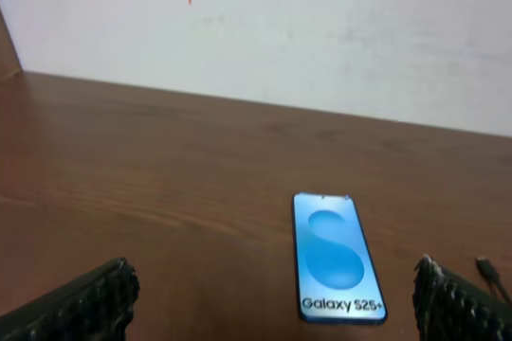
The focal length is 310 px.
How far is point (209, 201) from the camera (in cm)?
35.7
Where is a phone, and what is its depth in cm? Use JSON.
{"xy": [340, 298], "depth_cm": 26.1}
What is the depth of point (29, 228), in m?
0.296
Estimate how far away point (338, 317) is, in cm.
24.8
